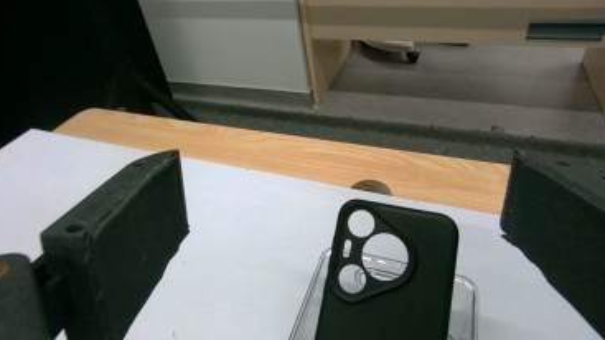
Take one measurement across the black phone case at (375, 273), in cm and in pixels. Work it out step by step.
True span ≈ 7.6 cm
Edge pixels: (328, 268), (453, 283)
Span in the image = sqrt((453 - 328)^2 + (283 - 268)^2) = 126 px
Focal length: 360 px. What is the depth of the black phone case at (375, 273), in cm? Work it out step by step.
Depth = focal length * true span / span in the image = 360 * 7.6 / 126 = 21.7 cm
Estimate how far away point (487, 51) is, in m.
1.90
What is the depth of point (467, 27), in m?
1.24
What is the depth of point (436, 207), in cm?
35.7
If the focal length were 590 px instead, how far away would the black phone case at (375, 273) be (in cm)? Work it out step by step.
Depth = focal length * true span / span in the image = 590 * 7.6 / 126 = 35.6 cm
